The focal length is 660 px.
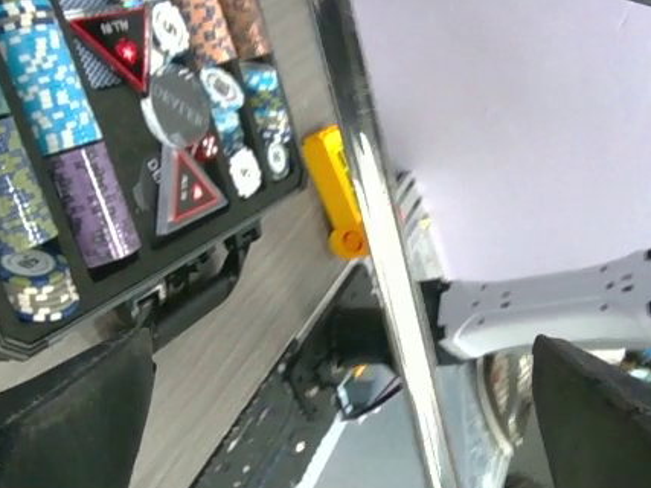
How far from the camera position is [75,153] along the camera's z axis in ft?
1.250

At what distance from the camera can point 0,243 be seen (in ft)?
1.134

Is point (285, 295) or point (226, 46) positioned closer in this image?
point (226, 46)

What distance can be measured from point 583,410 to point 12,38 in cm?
35.6

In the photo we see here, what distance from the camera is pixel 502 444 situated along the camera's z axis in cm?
110.3

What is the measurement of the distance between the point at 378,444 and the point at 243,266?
0.342m

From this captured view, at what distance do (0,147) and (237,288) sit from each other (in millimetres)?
281

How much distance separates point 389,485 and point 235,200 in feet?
1.473

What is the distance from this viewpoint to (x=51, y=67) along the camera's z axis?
371mm

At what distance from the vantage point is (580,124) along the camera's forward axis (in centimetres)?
79.9

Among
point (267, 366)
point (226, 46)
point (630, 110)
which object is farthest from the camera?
point (630, 110)

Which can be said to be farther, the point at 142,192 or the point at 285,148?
the point at 285,148

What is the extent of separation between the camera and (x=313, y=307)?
698 millimetres

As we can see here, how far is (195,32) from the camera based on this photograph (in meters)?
0.490

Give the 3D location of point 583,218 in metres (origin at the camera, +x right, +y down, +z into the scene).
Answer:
(0.342, -0.033, 0.862)

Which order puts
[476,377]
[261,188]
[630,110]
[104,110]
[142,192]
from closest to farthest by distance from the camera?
1. [104,110]
2. [142,192]
3. [261,188]
4. [630,110]
5. [476,377]

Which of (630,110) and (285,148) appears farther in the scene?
(630,110)

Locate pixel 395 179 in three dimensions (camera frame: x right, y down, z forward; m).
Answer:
(0.097, -0.089, 0.909)

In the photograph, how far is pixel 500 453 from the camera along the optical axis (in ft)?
3.624

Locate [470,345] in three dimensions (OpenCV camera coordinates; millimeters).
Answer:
(135, 94, 606)

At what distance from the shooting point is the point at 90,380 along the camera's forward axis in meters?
0.114

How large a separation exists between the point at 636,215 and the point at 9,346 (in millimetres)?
747

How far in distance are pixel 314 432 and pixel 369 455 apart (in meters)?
0.125
